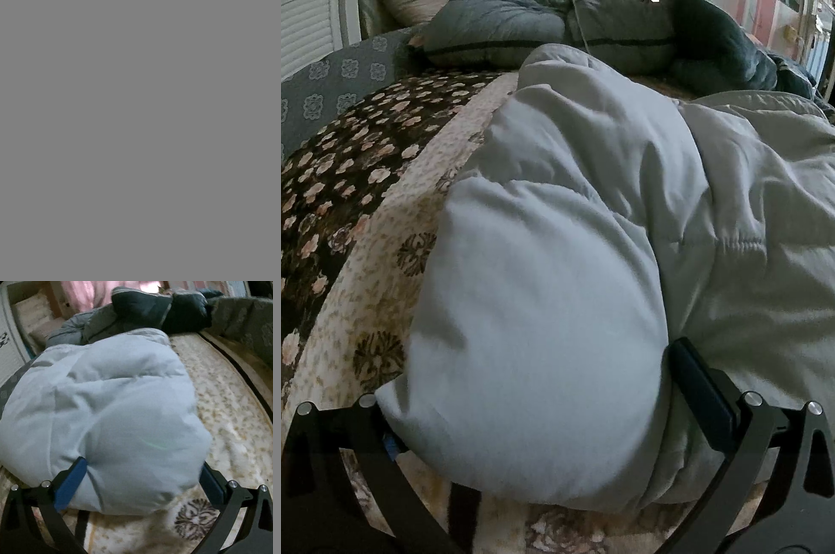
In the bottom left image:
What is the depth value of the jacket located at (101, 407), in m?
~0.111 metres.
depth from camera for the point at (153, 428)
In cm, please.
~9.2 centimetres.
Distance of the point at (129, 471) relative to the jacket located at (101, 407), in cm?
~5.9 centimetres.
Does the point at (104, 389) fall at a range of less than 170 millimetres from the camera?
Yep.
